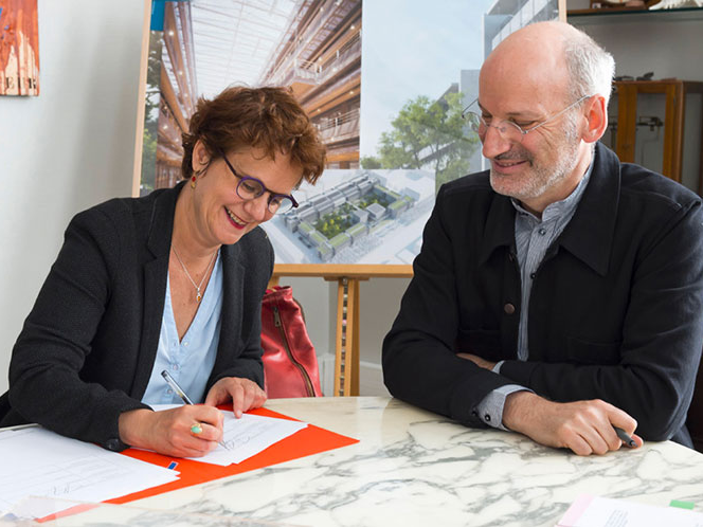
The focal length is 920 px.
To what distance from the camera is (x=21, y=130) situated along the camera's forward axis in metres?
3.02

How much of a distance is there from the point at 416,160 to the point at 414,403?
141 centimetres

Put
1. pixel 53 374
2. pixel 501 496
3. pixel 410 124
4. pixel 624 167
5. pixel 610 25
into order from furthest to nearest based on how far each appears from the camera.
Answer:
pixel 610 25, pixel 410 124, pixel 624 167, pixel 53 374, pixel 501 496

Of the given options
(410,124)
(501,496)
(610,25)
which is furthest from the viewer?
(610,25)

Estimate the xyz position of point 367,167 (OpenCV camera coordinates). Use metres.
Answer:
(0.05, -0.30, 2.94)

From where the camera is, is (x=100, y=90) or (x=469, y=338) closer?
(x=469, y=338)

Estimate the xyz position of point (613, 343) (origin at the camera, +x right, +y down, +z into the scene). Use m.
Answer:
(0.48, 0.15, 1.70)

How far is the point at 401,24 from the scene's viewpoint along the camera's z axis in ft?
9.75

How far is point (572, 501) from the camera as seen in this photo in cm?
122

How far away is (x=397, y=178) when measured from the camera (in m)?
2.93

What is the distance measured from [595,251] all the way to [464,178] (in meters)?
0.40

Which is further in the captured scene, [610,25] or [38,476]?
[610,25]

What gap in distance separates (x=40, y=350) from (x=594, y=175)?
3.47 feet

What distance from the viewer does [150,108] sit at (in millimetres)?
3033

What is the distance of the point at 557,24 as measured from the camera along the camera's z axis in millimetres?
1746

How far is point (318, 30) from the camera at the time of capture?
9.82ft

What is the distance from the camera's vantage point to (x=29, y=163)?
3.07m

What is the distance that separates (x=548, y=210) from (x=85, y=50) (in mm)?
2061

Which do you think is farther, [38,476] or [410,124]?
[410,124]

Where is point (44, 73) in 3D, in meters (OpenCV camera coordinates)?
(-1.04, -0.64, 3.08)

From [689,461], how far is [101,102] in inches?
99.9

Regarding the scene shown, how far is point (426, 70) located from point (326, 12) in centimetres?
38

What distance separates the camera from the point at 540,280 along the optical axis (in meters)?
1.74
